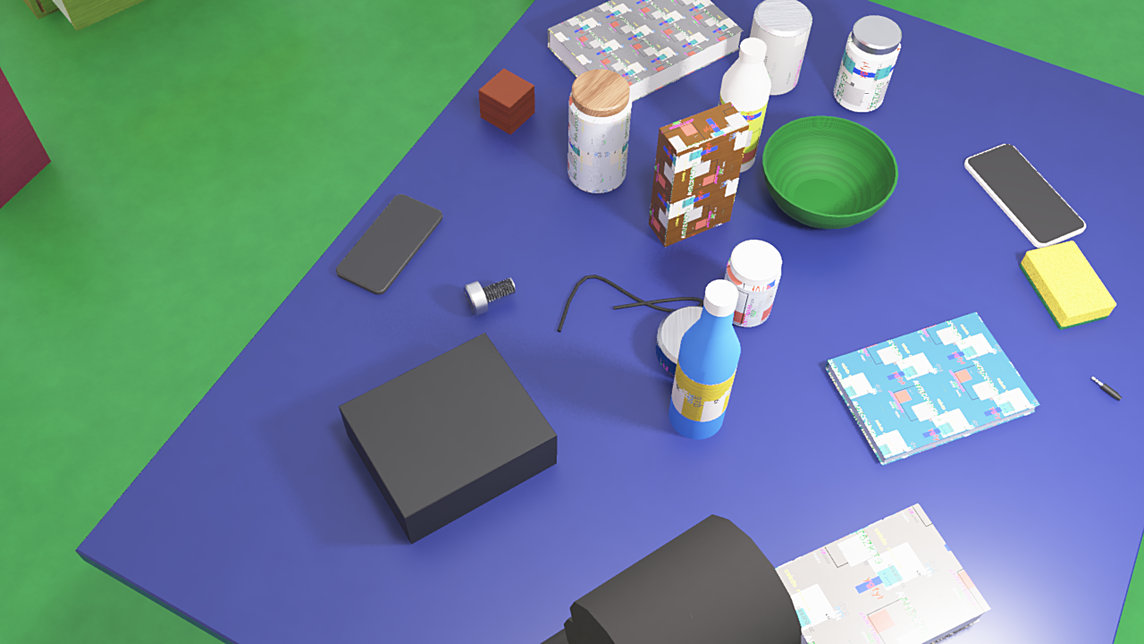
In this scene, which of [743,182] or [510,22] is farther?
[510,22]

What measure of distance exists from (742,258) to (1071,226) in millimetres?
452

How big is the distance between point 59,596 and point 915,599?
1.43 m

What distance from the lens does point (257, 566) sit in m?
1.14

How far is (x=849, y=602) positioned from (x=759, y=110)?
1.931ft

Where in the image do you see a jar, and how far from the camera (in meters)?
(599, 131), 1.325 meters

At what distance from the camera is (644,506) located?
3.890ft

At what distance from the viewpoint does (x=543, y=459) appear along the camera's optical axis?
3.887 ft

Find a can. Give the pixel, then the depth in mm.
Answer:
[782, 40], 1441 mm

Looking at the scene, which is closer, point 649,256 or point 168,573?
point 168,573

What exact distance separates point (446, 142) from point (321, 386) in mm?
385

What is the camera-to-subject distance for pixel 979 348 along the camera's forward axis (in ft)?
4.21

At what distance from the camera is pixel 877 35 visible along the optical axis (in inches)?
56.09

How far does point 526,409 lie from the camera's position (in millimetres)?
1175

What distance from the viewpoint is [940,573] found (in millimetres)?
1113

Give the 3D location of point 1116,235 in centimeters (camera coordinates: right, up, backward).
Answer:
(67.0, 10.6, -139.8)

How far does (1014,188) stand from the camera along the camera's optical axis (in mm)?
1428

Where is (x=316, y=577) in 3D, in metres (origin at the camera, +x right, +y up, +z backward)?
(-0.256, -0.256, -1.138)

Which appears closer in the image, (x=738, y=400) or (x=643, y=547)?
(x=643, y=547)
